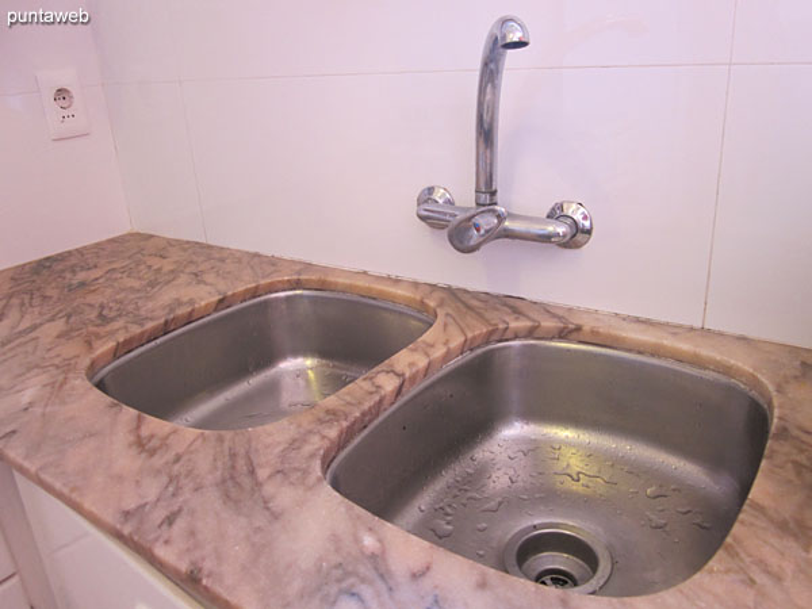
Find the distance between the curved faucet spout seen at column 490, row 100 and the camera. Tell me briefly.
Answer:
Close to 98.9cm.
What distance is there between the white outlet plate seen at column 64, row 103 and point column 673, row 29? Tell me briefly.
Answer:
Estimated: 92.0cm.
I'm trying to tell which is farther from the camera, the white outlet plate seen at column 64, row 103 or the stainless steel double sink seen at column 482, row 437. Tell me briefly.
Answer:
The white outlet plate is the farther one.
